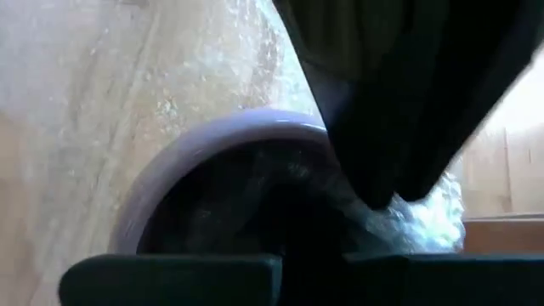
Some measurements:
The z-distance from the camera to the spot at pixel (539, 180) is 15.1 cm.
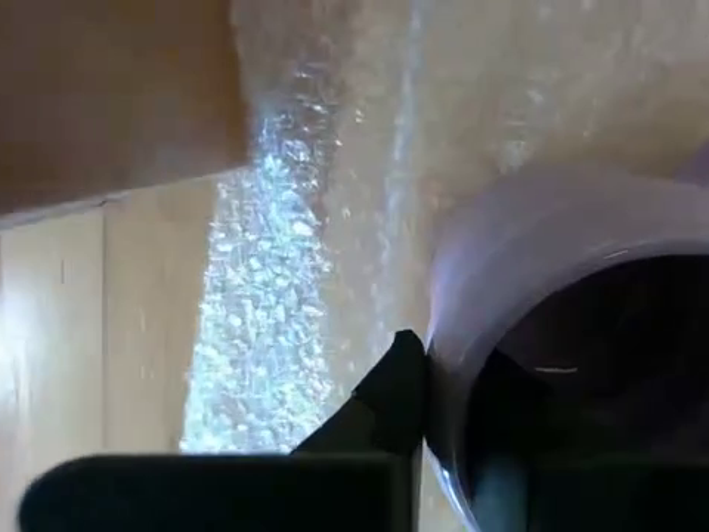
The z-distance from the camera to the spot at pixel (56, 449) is 23.3 cm.
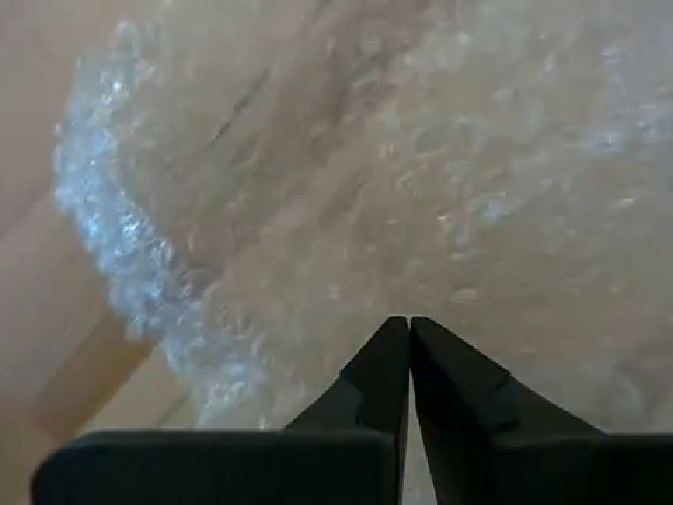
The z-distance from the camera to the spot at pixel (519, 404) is 6.3 cm.
